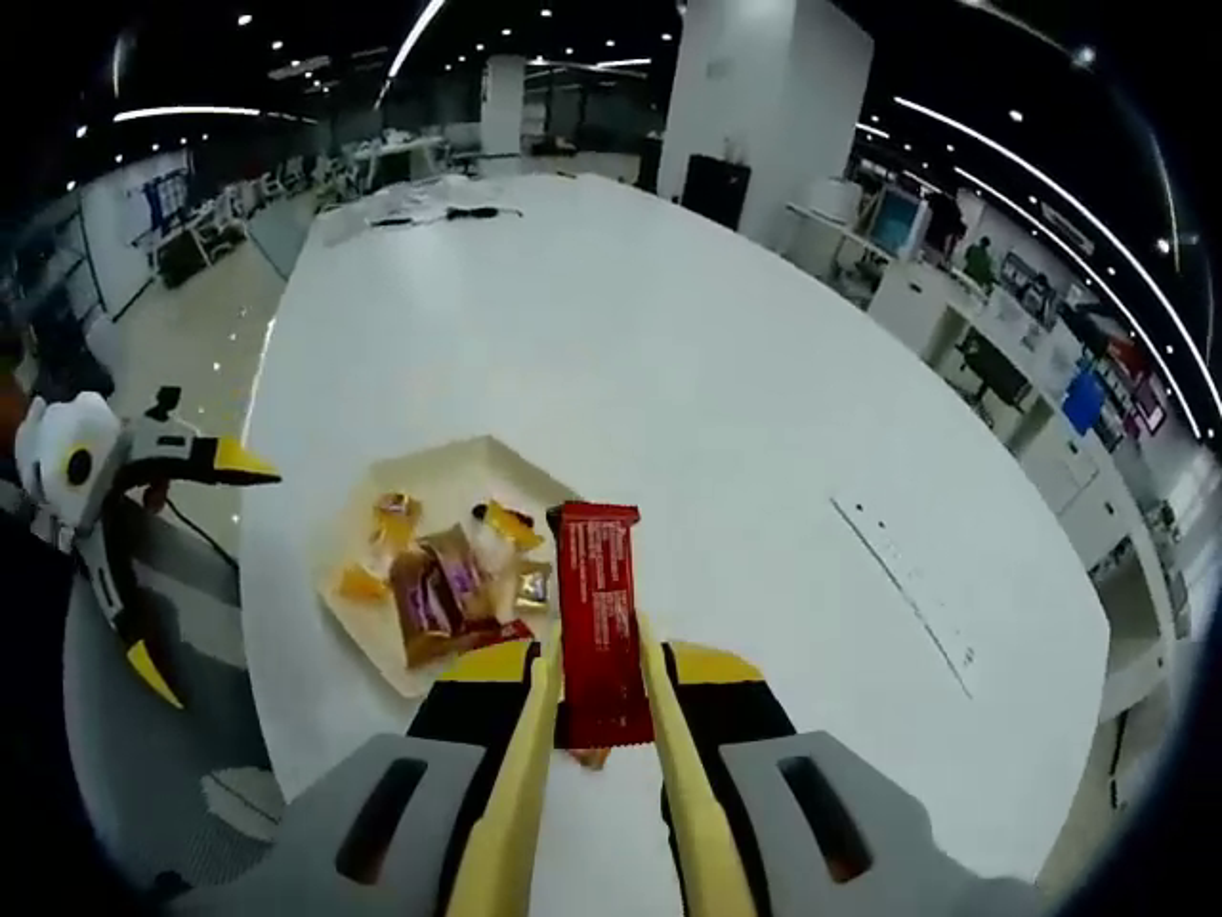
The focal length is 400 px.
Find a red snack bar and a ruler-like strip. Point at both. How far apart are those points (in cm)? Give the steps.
Red snack bar: pixel (602, 621), depth ≈ 13.0 cm
Ruler-like strip: pixel (917, 593), depth ≈ 31.5 cm
Difference in the image plane ≈ 34.1 cm
Depth difference = 31.5 − 13.0 = 18.5 cm
Distance = √(difference in the image plane² + depth difference²) = √(34.1² + 18.5²) = 38.8 cm
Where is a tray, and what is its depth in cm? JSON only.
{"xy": [445, 465], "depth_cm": 33.1}
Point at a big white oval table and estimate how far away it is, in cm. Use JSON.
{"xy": [726, 383], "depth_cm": 48.8}
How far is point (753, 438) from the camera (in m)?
0.429
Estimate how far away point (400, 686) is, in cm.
20.4
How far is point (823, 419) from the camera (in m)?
0.472
